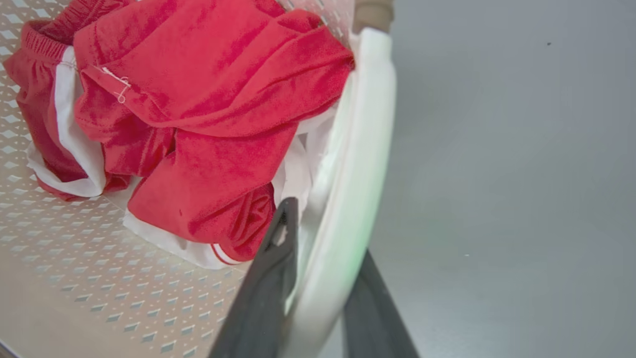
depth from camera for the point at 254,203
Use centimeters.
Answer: Close to 21.3 cm.
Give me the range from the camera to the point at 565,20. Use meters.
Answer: Somewhere near 0.246 m.
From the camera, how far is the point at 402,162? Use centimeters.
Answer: Around 27.9 cm.
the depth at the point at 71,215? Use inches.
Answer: Roughly 9.4 in.
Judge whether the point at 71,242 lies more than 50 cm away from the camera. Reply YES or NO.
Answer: NO
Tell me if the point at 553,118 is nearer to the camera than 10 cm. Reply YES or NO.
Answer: NO
